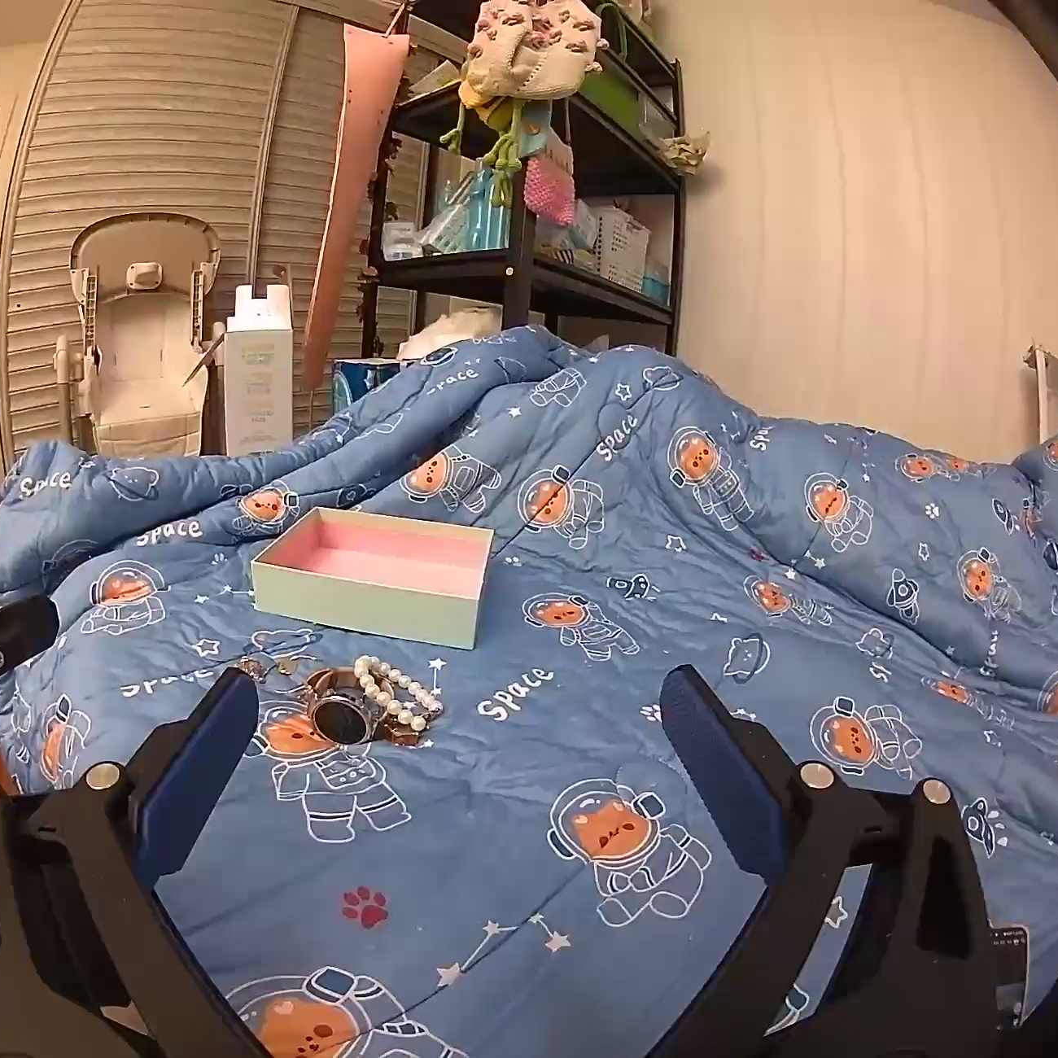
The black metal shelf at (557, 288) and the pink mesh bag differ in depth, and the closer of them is the pink mesh bag.
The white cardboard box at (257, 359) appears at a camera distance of 74.2 cm.
